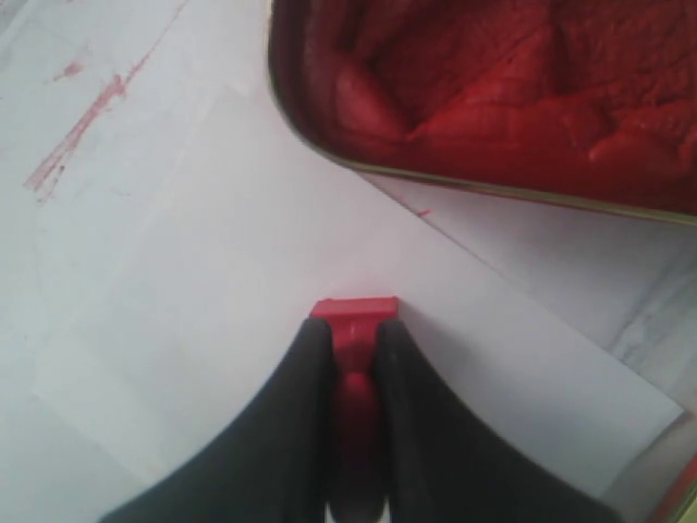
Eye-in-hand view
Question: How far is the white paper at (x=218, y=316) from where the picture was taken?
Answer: The depth is 131 millimeters.

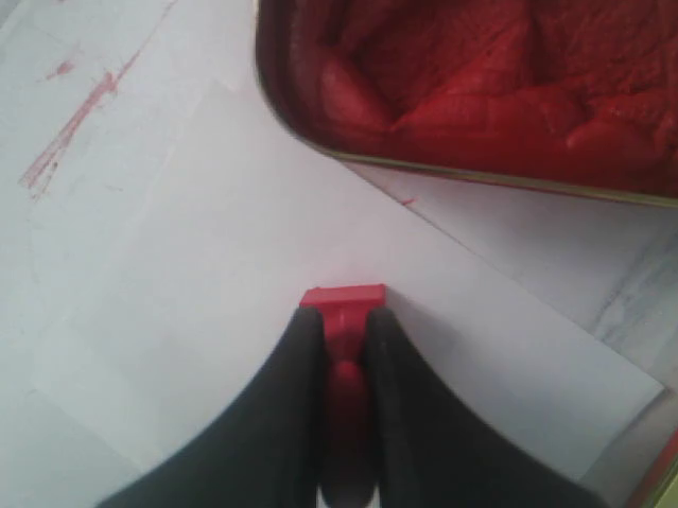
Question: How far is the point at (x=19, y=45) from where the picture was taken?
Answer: The depth is 129 millimeters.

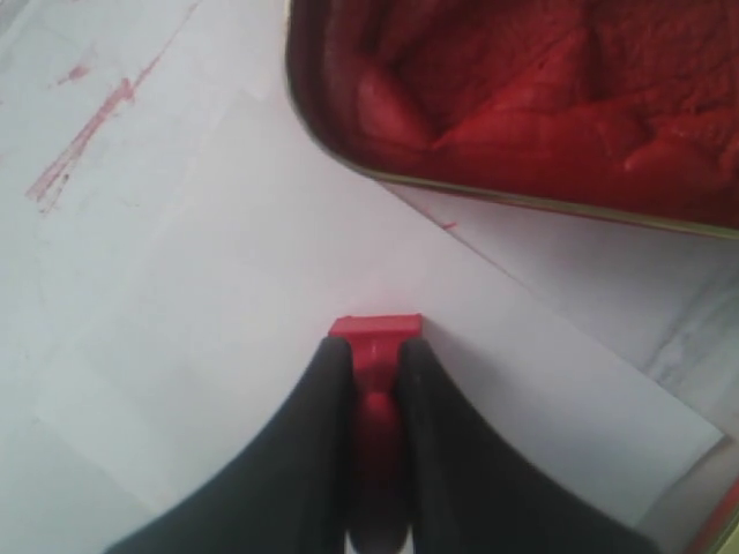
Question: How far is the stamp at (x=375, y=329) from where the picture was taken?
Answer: The depth is 118 millimeters.

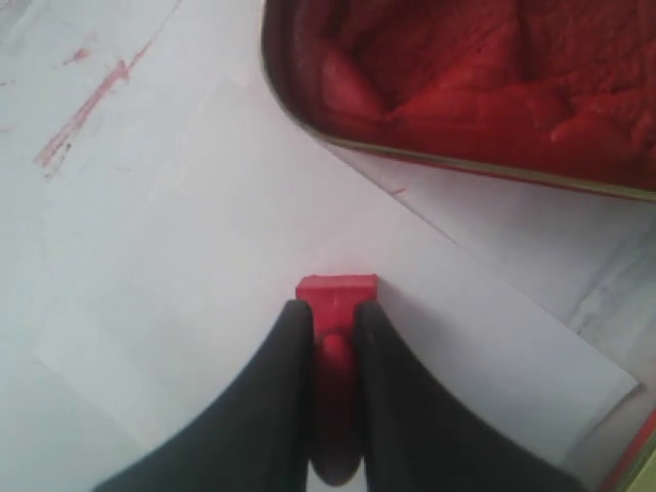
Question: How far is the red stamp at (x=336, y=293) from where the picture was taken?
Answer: The depth is 118 millimeters.

